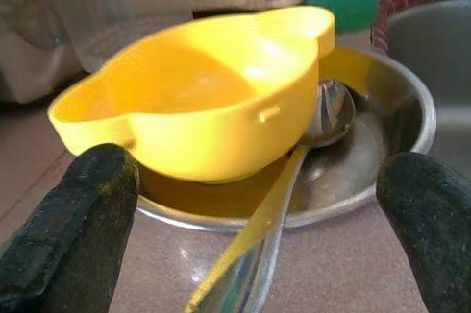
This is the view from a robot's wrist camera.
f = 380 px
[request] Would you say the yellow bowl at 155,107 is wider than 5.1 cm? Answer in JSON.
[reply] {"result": true}
